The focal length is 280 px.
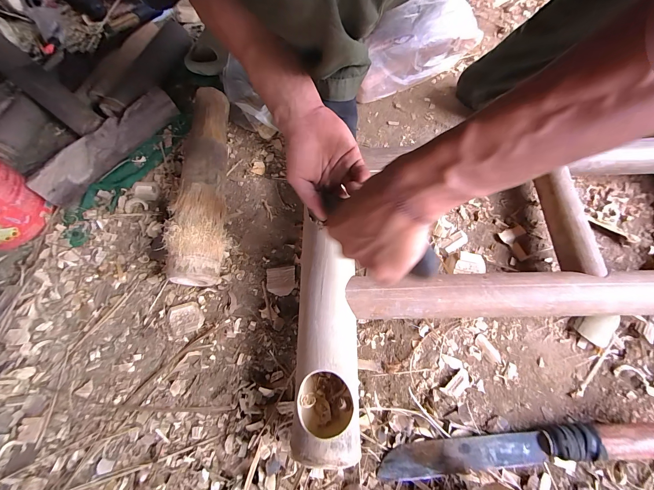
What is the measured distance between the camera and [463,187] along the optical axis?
190 millimetres

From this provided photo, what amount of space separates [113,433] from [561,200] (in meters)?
0.714

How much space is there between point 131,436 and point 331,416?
275 millimetres

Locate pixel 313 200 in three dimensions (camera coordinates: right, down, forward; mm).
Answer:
(-16, -53, 331)

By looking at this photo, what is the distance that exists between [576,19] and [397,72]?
26.2cm

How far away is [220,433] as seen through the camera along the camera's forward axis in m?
0.372

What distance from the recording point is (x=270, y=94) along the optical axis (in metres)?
0.310

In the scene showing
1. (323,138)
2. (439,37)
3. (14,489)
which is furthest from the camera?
(439,37)

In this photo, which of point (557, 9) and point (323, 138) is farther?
point (557, 9)

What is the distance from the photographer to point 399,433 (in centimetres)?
37.2

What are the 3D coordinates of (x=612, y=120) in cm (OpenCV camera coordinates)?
(15.2, -6.7, 14.8)

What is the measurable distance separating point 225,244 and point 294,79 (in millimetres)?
261

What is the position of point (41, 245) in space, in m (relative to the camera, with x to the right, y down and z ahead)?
(-0.475, 0.001, 0.463)

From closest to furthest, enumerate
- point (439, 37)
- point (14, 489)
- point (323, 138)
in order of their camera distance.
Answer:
point (323, 138) → point (14, 489) → point (439, 37)

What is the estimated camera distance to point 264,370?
1.323ft

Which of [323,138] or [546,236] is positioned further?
[546,236]

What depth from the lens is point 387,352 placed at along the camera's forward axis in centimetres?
41.1

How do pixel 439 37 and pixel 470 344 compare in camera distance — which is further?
pixel 439 37

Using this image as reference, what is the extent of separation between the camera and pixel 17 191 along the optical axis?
444 mm

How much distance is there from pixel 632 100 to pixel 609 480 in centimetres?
45.9

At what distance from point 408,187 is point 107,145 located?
549 mm

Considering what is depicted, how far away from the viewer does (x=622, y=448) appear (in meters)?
0.328

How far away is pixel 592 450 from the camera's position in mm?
326
